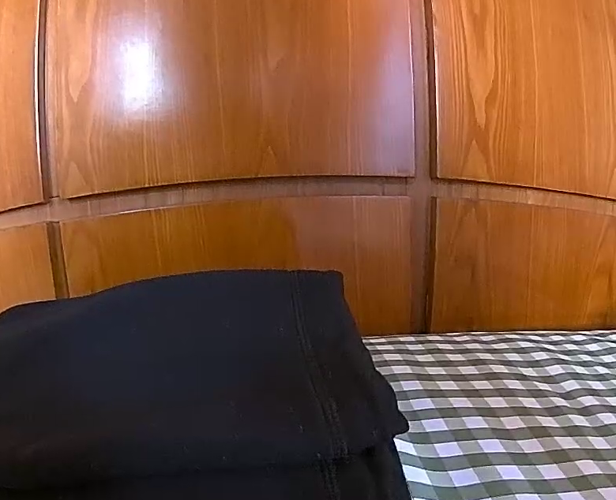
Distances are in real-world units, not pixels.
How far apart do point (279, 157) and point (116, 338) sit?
11.49 inches

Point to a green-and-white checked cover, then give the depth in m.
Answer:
[539,465], 0.250 m

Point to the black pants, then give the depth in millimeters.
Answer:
(144,410), 186 millimeters

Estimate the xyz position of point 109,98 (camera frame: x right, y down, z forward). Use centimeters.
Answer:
(-20.0, -16.8, 46.0)

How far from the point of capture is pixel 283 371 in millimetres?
215

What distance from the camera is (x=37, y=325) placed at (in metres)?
0.267

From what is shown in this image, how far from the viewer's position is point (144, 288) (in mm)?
304

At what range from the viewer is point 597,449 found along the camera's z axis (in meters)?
0.266

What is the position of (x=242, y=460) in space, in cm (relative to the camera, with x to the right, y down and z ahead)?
(-2.4, 7.5, 16.1)

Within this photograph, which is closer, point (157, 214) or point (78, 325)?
point (78, 325)

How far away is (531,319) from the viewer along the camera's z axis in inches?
21.96

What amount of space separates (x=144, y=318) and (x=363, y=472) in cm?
16.3

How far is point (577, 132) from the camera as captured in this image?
520 mm

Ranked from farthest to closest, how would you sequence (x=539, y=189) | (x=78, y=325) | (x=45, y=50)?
(x=539, y=189) → (x=45, y=50) → (x=78, y=325)

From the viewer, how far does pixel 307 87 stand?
48.4cm

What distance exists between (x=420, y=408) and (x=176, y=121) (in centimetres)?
35.8

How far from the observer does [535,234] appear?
1.769ft

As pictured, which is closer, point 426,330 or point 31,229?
point 31,229

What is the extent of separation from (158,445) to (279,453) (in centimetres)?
4.6
